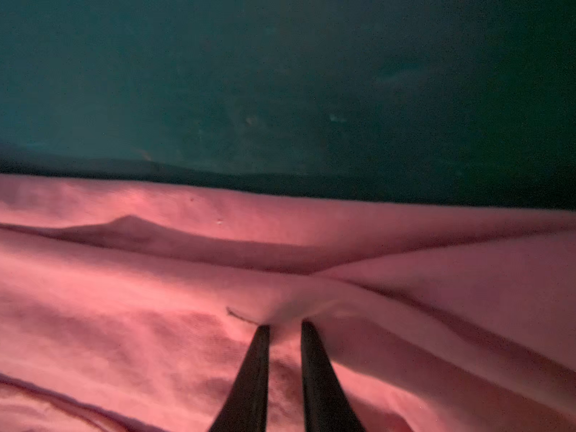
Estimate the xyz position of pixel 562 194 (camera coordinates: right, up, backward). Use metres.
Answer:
(0.073, 0.005, -0.066)

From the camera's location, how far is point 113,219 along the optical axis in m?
0.088

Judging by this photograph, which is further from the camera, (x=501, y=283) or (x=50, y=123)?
(x=50, y=123)

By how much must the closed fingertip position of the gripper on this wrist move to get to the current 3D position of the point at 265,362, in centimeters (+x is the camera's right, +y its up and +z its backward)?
(-0.4, 0.3, 1.9)

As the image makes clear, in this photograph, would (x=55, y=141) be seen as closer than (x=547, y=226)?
No

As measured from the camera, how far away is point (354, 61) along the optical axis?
66 mm

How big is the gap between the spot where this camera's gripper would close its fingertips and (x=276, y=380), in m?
0.016

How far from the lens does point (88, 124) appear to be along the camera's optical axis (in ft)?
0.295

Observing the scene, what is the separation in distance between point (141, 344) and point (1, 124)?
0.108 metres

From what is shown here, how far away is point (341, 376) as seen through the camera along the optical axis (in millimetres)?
92

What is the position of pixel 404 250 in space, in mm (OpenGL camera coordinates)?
(35, -9, -74)

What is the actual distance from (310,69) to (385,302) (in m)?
0.069

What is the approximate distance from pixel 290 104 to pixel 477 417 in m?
0.112

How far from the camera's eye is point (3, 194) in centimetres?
9.3

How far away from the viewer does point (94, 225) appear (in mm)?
91

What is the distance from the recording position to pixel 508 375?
7.8 cm

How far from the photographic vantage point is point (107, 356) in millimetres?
109

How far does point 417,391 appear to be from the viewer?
0.086 meters

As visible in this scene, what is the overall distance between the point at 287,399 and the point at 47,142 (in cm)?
14.0

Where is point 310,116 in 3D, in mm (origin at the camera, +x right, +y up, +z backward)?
(7, 29, -73)

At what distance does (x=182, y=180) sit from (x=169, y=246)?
0.023 m

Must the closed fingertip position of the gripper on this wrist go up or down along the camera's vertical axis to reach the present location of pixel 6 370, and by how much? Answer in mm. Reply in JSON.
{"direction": "down", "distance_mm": 36}

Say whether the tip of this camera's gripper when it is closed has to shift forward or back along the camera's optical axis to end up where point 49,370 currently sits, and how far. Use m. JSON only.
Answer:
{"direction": "forward", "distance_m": 0.027}

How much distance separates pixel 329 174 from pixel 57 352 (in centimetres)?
14.5
